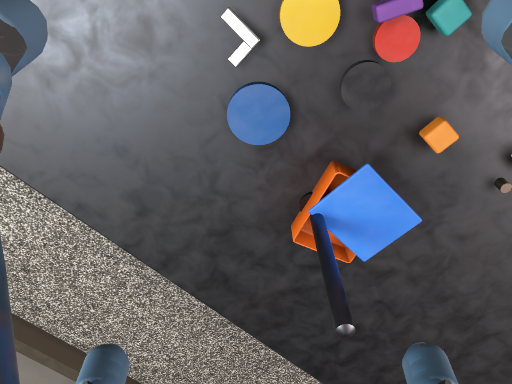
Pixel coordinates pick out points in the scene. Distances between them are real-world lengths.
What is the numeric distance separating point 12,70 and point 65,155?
77.7 centimetres

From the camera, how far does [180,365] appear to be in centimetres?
240.8

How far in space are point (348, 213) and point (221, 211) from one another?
263 mm

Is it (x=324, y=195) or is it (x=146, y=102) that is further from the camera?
(x=324, y=195)

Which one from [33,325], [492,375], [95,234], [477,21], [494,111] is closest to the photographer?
[477,21]

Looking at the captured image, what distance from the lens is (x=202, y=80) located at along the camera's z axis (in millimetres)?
754

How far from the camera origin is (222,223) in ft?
2.976

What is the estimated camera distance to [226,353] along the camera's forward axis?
2.363 metres

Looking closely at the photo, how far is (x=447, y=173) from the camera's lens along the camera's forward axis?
0.854m

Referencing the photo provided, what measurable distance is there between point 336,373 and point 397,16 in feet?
3.009

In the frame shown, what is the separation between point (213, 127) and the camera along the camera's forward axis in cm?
79.8

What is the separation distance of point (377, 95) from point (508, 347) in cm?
82.0

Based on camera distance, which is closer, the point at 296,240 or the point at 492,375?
the point at 296,240

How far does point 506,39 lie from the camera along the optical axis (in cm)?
10.9

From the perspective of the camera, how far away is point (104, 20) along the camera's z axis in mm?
702

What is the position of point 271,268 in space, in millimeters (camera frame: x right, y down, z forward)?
(36, 176, 971)

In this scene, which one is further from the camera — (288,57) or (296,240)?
(296,240)

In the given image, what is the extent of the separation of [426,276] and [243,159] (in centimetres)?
52.3

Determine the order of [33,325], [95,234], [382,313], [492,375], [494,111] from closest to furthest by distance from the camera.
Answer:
[494,111], [382,313], [492,375], [95,234], [33,325]

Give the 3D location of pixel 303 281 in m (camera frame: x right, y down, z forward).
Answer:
(0.112, 0.211, 0.991)

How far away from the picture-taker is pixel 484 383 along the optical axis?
46.73 inches

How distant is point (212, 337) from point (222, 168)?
1.690 metres

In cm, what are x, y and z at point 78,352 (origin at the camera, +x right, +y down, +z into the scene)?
(-97.6, 88.3, 231.6)
